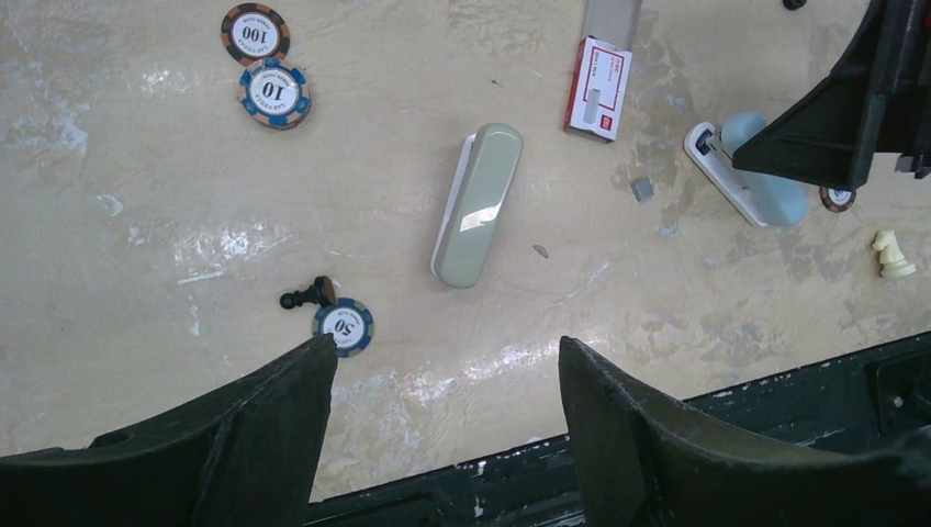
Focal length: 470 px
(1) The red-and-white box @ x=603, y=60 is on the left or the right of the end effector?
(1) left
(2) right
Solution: (2)
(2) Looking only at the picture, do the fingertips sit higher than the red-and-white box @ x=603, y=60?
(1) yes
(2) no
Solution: (2)
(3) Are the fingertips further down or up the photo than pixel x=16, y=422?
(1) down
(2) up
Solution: (2)
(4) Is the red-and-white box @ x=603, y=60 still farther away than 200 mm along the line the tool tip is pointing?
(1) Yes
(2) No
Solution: (1)
